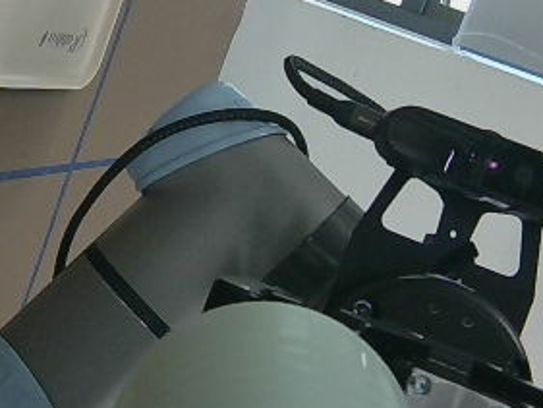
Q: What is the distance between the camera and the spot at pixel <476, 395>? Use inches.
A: 10.8 in
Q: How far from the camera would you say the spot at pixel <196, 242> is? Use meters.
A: 0.444 m
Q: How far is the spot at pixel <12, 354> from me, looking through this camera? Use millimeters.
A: 440 mm
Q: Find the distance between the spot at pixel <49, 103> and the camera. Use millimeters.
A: 889 mm
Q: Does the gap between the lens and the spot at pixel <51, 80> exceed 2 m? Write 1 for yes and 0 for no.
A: 0
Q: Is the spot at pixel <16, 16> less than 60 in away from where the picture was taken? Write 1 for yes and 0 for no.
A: 1
